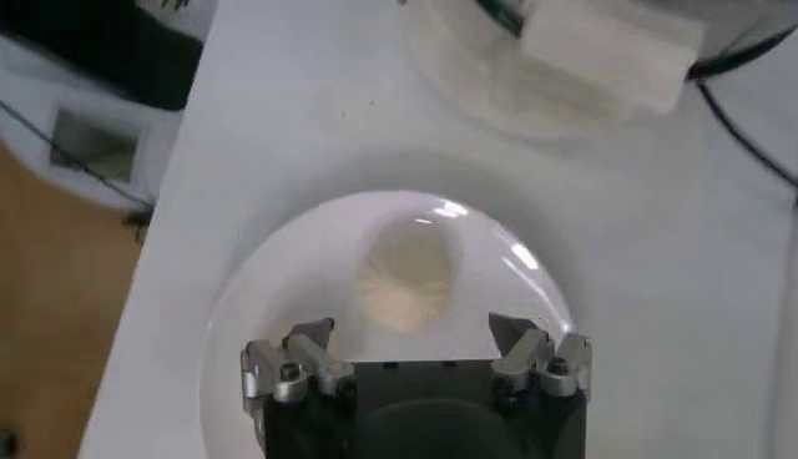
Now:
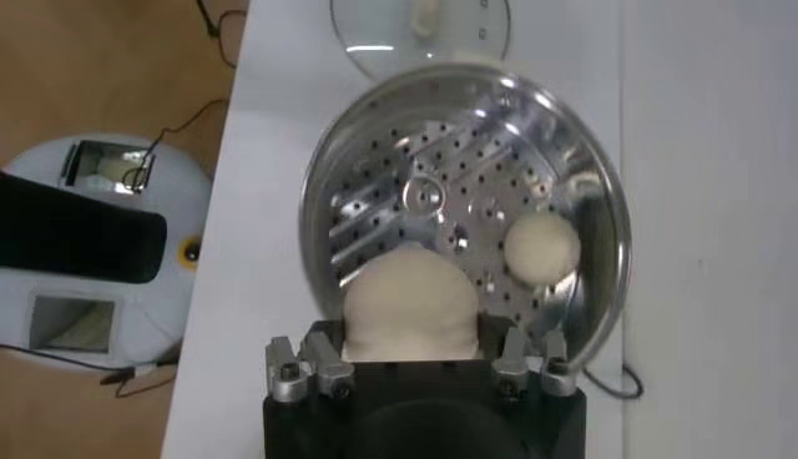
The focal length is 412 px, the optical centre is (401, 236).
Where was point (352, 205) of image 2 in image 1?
out of view
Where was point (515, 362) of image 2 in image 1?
on the gripper
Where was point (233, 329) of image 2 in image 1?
[269, 53]
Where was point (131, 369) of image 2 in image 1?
[153, 208]
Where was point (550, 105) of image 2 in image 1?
out of view
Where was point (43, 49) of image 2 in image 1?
out of view
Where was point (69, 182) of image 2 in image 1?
out of view
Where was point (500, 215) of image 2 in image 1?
out of view
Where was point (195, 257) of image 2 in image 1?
hidden
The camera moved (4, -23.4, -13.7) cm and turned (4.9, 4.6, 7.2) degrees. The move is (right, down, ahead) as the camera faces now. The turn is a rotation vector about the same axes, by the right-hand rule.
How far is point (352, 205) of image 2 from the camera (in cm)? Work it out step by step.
In image 1: out of view, so can't triangulate
Depth by eye ~ 41.4 cm
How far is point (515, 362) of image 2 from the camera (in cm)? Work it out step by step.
In image 1: it moves with the camera, so can't triangulate
Depth by eye ~ 16.2 cm
